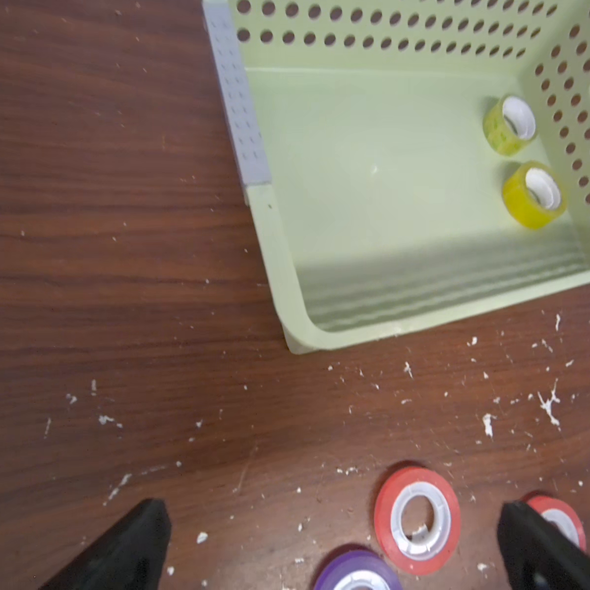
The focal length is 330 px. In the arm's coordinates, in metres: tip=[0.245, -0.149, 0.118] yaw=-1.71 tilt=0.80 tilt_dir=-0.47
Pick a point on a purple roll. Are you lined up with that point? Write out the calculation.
Purple roll: pixel (356, 570)
Where the gripper would land if lowered vertically: (278, 461)
Gap right in the image ≈ 0.043 m
Gap up in the image ≈ -0.054 m
Image right, in the arm's axes = (cos(yaw), sin(yaw)) = (cos(-1.71), sin(-1.71)) = (-0.139, -0.990)
Image up, in the arm's axes = (-sin(yaw), cos(yaw)) = (0.990, -0.139)
Move = gap right × image right + gap up × image up = 0.043 × (-0.139, -0.990) + (-0.054) × (0.990, -0.139) = (-0.059, -0.035) m
Target = tip + move = (0.245, -0.149) + (-0.059, -0.035) = (0.186, -0.184) m
Length of the move = √((-0.059)² + (-0.035)²) = 0.069 m
Lined up (within 0.02 m)? 0.069 ≥ 0.02, so no
